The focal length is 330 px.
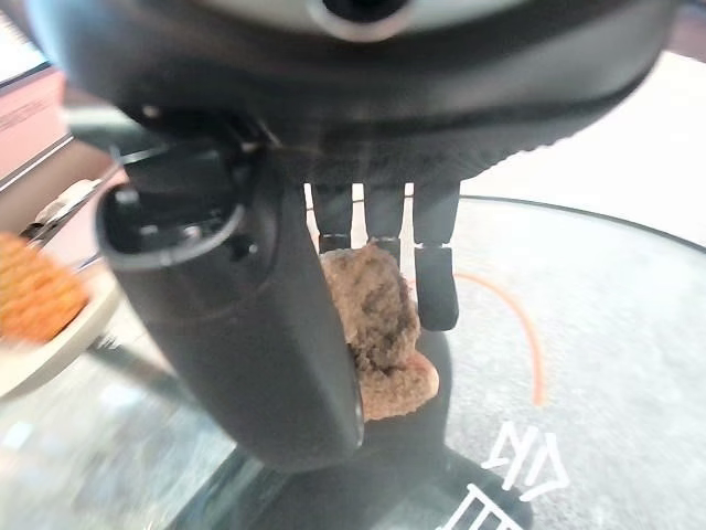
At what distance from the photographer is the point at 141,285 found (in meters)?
0.049

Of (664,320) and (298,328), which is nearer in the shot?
(298,328)

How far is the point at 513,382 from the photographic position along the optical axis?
0.491 ft

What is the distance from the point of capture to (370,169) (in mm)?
68

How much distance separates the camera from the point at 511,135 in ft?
0.181

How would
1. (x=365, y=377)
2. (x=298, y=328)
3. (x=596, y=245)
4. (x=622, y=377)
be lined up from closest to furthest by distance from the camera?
(x=298, y=328) → (x=365, y=377) → (x=622, y=377) → (x=596, y=245)

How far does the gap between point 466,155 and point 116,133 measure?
0.058 m

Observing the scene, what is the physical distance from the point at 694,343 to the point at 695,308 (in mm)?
24

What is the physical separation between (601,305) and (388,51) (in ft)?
0.550

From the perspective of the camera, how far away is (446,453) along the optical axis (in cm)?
13.7

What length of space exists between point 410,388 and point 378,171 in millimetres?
70

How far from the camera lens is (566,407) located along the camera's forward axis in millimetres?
133

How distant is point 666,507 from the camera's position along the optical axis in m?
0.100

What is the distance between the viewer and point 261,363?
0.199 feet

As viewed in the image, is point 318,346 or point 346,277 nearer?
point 318,346

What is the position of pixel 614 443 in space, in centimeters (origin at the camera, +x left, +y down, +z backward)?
(-9.4, 6.0, -11.8)

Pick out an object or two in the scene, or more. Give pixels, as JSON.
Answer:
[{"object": "fuzzy brown wad", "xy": [378, 320]}]

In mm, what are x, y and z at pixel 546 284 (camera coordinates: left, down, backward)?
(-104, 5, -177)
